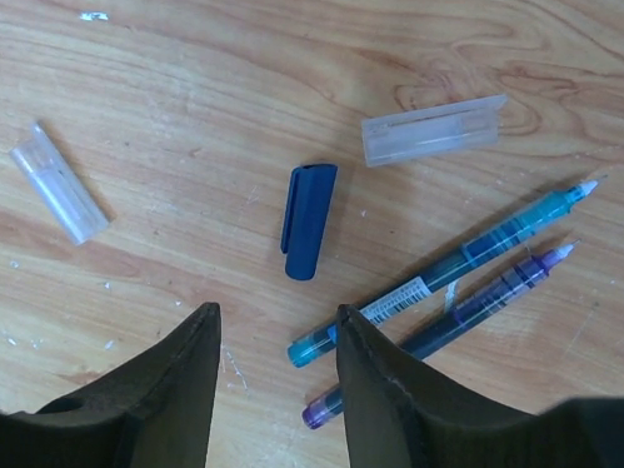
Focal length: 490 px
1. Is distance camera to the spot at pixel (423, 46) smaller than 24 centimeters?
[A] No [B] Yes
B
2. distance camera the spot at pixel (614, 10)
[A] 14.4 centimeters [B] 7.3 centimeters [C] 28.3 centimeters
A
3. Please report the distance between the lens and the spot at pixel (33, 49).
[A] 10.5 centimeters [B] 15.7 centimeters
B
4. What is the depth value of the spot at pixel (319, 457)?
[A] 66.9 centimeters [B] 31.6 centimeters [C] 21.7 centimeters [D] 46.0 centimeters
C
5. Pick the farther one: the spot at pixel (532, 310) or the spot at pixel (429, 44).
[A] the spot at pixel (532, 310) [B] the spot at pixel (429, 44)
A
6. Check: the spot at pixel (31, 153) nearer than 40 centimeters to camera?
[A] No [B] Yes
B
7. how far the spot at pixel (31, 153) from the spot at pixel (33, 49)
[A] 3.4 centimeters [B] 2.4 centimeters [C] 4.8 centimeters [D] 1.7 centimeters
A
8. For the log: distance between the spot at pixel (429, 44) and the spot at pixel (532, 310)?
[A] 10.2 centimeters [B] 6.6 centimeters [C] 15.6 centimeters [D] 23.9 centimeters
A
